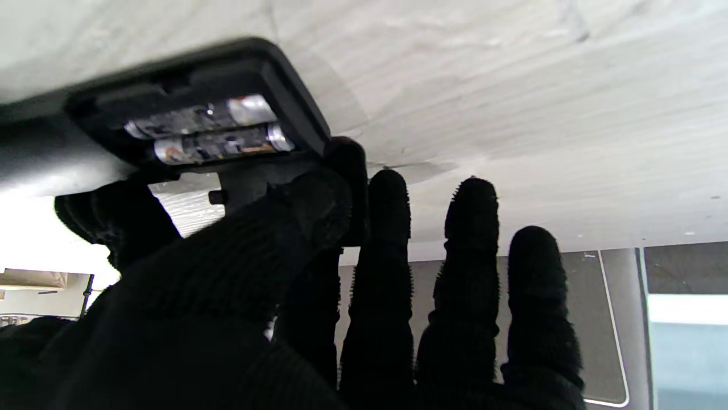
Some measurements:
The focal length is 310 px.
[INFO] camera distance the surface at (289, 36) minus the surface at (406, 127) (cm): -3.3
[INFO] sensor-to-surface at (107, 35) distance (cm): 6.4
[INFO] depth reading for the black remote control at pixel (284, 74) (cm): 7.1
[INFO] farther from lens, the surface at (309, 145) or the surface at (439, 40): surface at (309, 145)
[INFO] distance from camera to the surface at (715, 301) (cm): 27.9
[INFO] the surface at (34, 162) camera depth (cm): 10.0
